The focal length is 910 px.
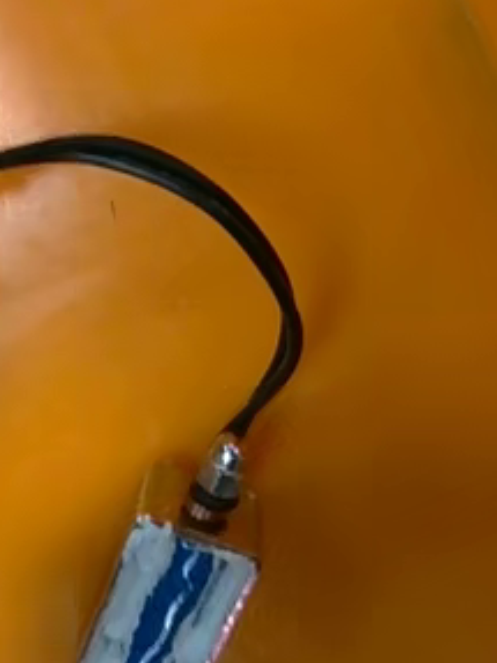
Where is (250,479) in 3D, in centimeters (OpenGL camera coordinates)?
(0.0, -2.0, -12.3)

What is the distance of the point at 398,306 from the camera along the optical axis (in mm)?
118

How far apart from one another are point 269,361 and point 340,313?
11 millimetres

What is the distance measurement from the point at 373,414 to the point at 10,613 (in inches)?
2.27

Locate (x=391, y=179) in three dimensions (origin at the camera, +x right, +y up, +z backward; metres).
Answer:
(0.018, 0.019, -0.114)

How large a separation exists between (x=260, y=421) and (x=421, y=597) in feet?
0.111

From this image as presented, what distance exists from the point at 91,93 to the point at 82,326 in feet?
0.098

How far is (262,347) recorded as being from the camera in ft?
0.389

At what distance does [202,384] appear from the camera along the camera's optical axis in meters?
0.119

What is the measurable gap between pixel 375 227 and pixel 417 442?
0.096 ft

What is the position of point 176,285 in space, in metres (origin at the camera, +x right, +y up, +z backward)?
(-0.009, 0.006, -0.116)

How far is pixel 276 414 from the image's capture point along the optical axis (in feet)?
0.397

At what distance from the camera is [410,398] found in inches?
4.77

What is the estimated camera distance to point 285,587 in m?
0.127

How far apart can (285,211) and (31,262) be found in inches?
1.30

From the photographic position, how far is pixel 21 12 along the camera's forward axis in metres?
0.107

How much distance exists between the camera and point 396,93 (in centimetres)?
11.1

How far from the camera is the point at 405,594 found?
0.128 meters
